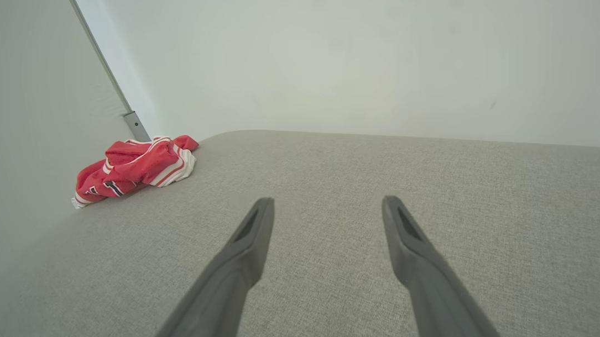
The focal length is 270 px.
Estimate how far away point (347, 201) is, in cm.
28.9
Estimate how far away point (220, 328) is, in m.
0.06
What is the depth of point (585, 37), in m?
0.38
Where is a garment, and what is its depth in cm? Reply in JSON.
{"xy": [154, 163], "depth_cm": 38.2}
